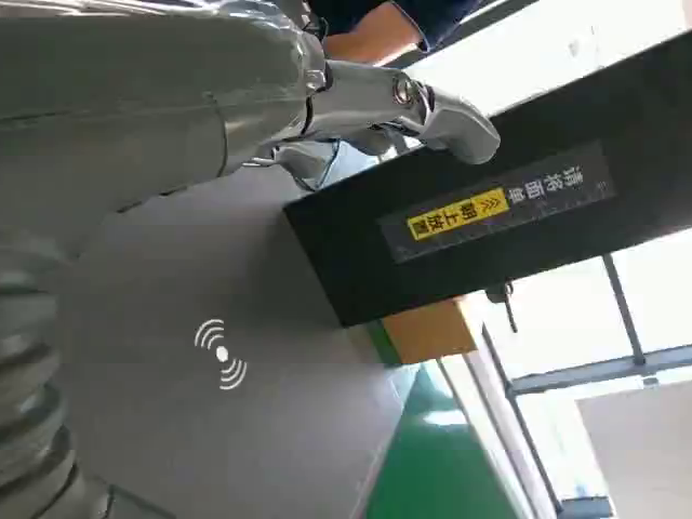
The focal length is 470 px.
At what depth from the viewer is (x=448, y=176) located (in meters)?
0.42

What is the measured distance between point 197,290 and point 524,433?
390.4cm

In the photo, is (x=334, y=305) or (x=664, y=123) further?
(x=334, y=305)

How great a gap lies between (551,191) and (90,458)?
37.8 cm

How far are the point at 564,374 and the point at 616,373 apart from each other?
13.92 inches

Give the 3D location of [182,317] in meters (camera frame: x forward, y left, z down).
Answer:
(0.343, 0.117, 0.042)

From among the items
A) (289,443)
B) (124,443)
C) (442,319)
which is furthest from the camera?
(442,319)

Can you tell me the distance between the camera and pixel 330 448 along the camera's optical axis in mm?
450

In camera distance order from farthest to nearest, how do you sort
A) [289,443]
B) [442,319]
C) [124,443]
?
[442,319] → [289,443] → [124,443]

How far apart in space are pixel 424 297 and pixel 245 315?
18.3 cm

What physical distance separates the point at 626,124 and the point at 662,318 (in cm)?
306.8

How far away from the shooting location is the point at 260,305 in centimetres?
42.5

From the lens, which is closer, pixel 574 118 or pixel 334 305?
pixel 574 118

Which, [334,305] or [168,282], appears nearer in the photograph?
[168,282]

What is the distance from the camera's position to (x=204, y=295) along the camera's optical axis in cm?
36.9

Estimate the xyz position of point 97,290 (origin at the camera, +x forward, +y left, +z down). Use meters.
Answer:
(0.292, 0.150, 0.019)

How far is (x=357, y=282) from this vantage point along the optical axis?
50.3 centimetres

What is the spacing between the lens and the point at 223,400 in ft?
1.15

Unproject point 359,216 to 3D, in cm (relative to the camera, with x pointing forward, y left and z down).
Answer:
(47.3, -1.4, -4.3)

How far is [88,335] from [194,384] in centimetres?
8.2

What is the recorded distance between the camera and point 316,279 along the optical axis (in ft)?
1.71

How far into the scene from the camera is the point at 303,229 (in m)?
0.51

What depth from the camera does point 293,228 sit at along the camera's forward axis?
51.2 centimetres
